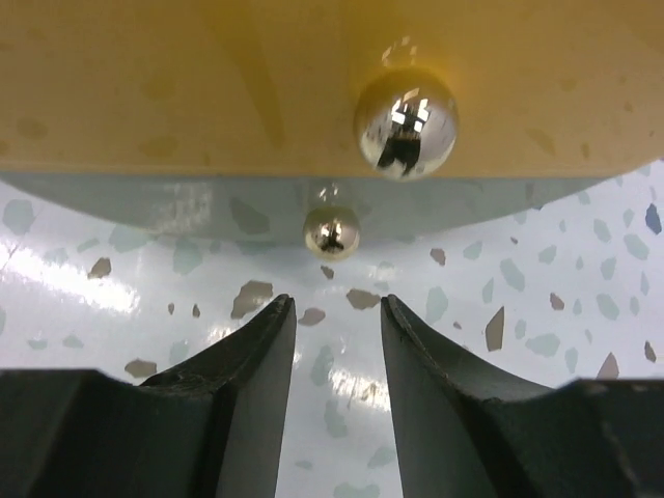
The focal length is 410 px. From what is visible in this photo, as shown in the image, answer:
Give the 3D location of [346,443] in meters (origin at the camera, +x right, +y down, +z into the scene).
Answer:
(0.003, 0.092, 0.199)

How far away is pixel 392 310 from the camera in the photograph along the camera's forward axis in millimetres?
125

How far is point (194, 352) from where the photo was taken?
0.196m

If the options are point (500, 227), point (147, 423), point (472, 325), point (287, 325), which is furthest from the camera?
point (500, 227)

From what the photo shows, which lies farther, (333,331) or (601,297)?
(601,297)

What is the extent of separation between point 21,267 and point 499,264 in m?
0.251

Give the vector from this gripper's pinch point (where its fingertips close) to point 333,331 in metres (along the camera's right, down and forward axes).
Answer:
(-0.002, 0.022, 0.063)

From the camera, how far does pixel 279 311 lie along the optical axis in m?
0.124

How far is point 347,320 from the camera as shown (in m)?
0.215

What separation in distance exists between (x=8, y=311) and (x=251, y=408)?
0.554ft

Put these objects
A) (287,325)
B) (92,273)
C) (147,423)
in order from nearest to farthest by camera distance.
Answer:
(147,423)
(287,325)
(92,273)

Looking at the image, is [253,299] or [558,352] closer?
[253,299]

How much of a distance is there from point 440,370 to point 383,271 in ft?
0.486

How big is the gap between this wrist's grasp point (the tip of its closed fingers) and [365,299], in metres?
0.073

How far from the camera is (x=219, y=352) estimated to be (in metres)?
0.092

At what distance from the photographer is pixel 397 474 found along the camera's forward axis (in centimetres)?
20.0

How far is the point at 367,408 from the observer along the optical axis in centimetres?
20.6

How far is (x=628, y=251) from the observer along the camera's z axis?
0.264 m

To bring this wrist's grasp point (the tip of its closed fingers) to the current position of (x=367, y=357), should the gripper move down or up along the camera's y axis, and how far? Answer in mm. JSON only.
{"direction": "down", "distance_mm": 35}

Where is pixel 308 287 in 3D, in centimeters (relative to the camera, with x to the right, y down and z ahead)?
(-1.7, 1.7, 21.5)

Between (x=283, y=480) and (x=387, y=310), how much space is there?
11.2cm

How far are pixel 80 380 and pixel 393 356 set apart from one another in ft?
0.306

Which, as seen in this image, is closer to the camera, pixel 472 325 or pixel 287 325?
pixel 287 325

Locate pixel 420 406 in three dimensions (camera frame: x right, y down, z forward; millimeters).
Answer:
(16, 30, 80)

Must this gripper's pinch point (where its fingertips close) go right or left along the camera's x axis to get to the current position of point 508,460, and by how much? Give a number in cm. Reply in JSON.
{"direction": "right", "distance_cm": 2.1}

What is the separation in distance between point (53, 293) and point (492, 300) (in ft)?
0.746

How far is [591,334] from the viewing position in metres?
0.243
